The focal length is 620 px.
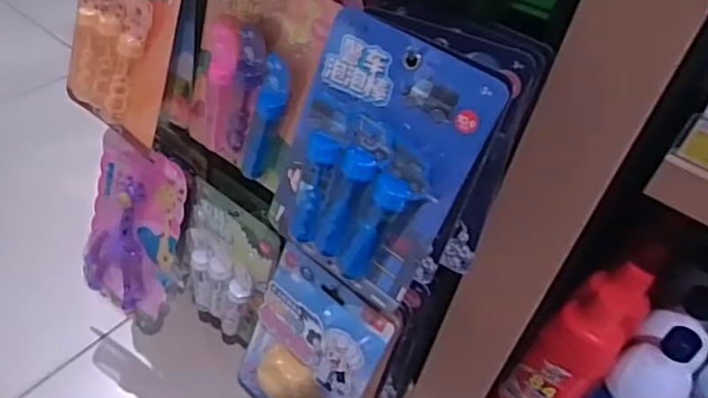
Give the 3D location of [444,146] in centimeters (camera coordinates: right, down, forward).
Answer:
(6.0, -3.7, 44.7)

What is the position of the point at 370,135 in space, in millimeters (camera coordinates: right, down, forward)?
(10, -46, 456)

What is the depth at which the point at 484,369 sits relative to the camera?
74.7 cm

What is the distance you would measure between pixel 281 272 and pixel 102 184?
0.933 ft

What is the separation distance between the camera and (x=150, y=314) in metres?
0.786

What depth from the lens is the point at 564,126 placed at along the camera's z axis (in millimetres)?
525

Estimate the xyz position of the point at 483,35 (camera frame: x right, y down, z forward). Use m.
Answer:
(0.092, -0.122, 0.473)

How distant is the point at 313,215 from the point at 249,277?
223mm

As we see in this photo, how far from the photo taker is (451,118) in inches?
17.18

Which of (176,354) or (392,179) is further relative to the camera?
(176,354)

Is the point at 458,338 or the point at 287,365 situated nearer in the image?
the point at 287,365

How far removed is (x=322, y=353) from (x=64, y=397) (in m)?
0.396

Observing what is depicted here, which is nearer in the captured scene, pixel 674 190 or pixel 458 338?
pixel 674 190

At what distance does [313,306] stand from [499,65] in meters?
0.309

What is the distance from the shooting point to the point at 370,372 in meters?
0.616

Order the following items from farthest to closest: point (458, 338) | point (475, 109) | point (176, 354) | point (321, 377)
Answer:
point (176, 354) → point (458, 338) → point (321, 377) → point (475, 109)

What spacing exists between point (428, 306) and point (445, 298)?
0.064ft

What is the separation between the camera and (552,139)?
1.783 ft

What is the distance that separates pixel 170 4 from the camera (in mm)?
532

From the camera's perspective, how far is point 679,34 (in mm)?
430

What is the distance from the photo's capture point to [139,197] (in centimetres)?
73.1

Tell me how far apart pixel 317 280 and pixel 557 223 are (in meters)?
0.225

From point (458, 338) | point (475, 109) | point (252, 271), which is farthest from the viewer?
point (458, 338)
